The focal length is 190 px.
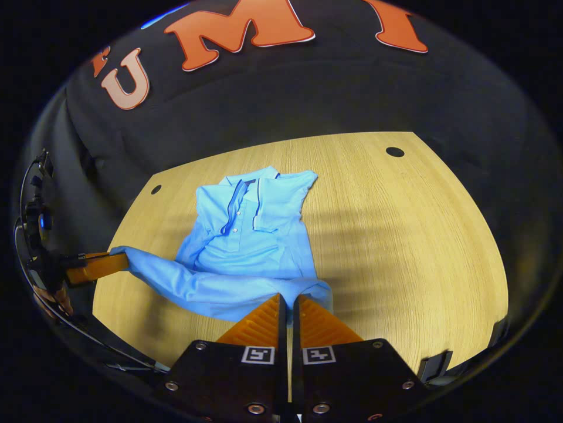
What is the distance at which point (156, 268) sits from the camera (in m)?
0.173

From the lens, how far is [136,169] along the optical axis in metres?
0.648

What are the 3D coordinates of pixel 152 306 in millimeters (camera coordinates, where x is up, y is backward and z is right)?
(-216, -269, -267)

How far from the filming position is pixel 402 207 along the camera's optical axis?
11.86 inches

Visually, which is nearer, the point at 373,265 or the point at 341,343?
the point at 341,343

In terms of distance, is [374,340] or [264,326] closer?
[374,340]

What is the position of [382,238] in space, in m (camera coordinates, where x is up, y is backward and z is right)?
(-0.049, -0.272, 0.165)

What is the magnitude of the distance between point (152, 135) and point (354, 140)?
27.80 inches

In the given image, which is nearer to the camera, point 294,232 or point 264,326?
point 264,326

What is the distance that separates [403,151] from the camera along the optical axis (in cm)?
41.9

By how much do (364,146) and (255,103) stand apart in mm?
339

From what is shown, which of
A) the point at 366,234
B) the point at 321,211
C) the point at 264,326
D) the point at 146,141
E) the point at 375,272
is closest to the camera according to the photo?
the point at 264,326

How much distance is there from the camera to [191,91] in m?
0.388

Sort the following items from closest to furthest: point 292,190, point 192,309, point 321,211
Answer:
point 192,309, point 321,211, point 292,190

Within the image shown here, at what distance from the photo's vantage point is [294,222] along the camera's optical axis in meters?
0.327

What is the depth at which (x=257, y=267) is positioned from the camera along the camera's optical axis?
292 millimetres

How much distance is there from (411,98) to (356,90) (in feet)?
0.573

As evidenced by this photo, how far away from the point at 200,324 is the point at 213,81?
620 mm

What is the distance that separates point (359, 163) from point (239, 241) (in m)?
0.349

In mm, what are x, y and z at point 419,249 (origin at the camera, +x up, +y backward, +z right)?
(-68, -234, 219)

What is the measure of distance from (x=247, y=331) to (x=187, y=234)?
0.366 meters

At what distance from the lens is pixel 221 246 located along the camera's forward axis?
13.34 inches

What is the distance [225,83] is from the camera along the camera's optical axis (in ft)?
1.229
